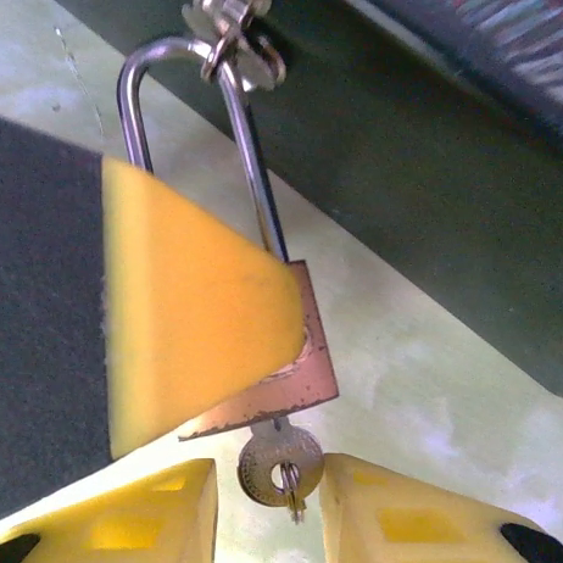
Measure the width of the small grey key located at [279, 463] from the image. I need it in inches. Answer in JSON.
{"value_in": 0.6}
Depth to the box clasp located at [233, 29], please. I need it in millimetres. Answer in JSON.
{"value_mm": 74}
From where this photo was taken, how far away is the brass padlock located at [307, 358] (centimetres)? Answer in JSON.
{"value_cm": 8.3}
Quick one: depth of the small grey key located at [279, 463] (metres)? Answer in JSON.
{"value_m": 0.087}
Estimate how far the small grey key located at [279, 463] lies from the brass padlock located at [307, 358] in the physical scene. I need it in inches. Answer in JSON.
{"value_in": 0.8}
